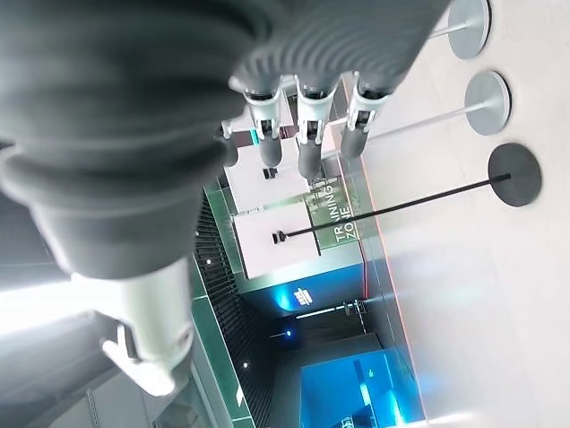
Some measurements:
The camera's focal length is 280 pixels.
**Question:** From where the camera sits, does pixel (263, 231) lie nearer than pixel (297, 46)?
**Answer:** No.

**Question:** Checking: how far is pixel (374, 103) from my camera right now (mm)? Leave out the unit.
**Answer:** 135

**Question:** How far is pixel (297, 46) to pixel (111, 336) (mm)? Leave out the unit.
**Answer:** 85

**Question:** Could you estimate how far pixel (111, 336) is from the camera (mm)? Leave out the unit.
**Answer:** 63

**Question:** farther from camera: pixel (106, 199) or pixel (550, 394)?
**Answer:** pixel (550, 394)

**Question:** What's the depth of pixel (152, 342) in this frame (mm)? Leave out the unit.
**Answer:** 63

